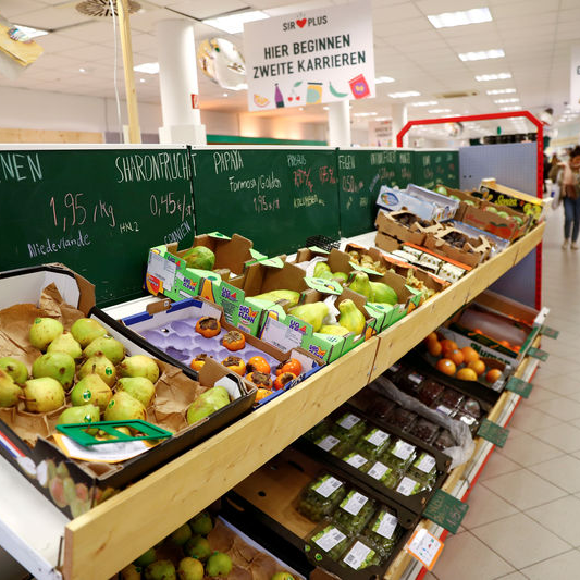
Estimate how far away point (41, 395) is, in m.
1.149
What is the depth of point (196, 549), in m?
1.618
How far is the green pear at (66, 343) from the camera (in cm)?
129.9
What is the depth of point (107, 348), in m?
1.323
